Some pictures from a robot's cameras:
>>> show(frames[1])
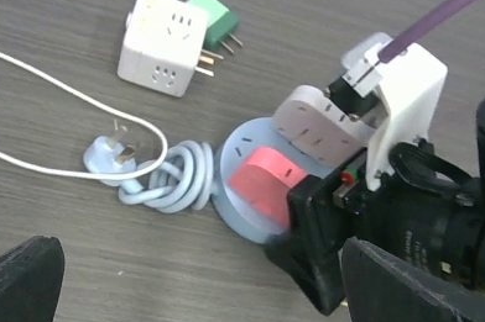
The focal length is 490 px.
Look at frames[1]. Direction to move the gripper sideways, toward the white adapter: left.
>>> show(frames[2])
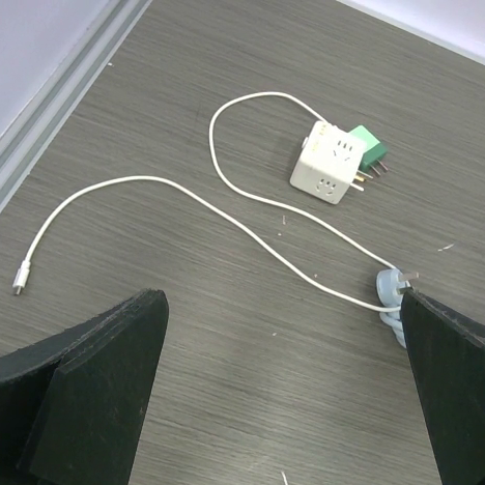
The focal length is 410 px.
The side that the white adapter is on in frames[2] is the right.
